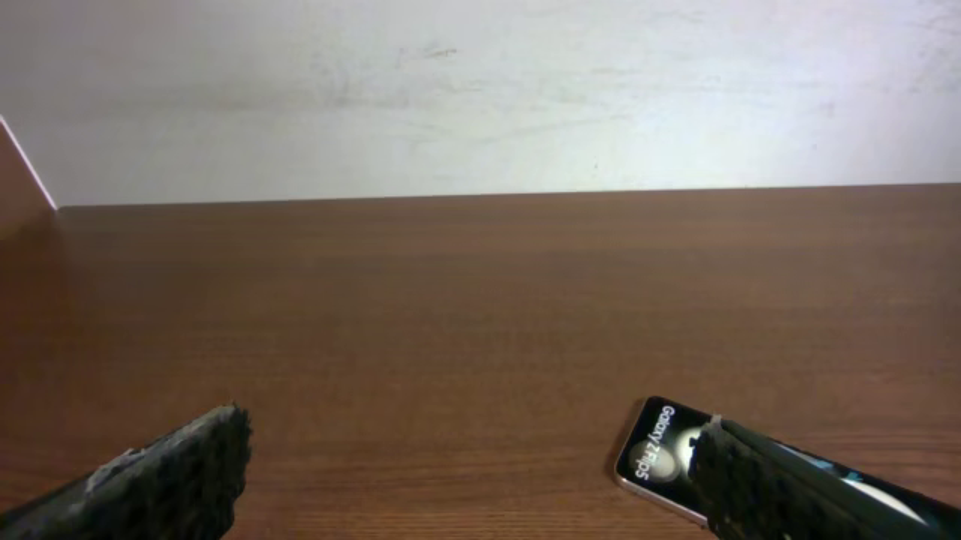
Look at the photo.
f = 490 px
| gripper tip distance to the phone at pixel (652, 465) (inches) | 8.4 |
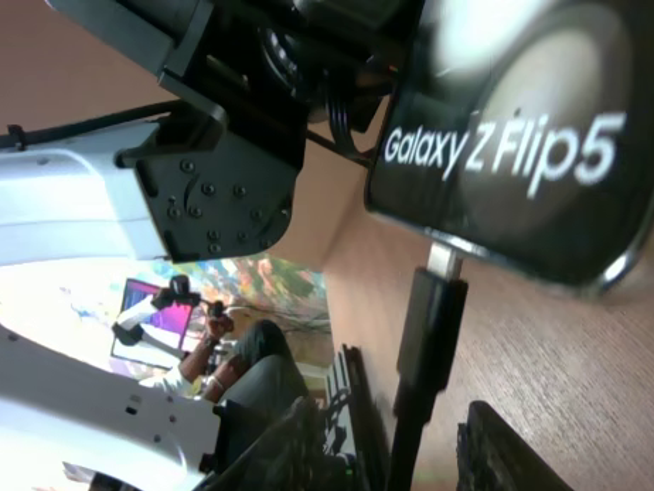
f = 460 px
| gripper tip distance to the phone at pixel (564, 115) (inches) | 2.7 |
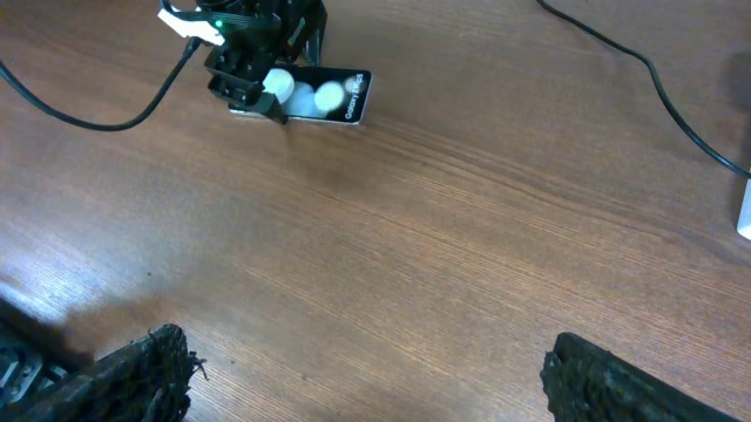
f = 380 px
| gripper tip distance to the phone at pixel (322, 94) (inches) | 14.9 |
